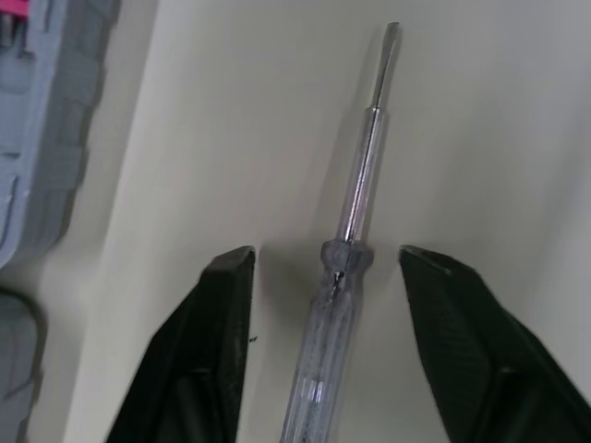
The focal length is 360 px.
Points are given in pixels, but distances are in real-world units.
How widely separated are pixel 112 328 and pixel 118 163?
5.1 cm

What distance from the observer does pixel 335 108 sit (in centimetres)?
10.3

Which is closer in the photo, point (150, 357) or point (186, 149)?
point (150, 357)

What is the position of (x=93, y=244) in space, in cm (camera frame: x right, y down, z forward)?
(-6.3, 0.7, 11.1)

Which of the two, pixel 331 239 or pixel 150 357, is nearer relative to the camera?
pixel 150 357

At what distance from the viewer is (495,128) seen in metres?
0.099

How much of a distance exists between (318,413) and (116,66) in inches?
4.54

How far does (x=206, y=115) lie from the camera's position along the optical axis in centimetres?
10.7

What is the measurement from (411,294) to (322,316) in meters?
0.025

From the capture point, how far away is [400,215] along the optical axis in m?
0.101

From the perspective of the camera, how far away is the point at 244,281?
91mm

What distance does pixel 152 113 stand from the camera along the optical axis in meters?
0.108

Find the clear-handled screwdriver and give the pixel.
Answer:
(343, 277)

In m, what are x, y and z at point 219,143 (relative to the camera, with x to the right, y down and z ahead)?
(-0.023, -0.023, 0.107)

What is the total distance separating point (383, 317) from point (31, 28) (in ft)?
0.392

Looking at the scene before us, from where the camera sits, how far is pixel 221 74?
0.349 feet

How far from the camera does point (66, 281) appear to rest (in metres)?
0.113
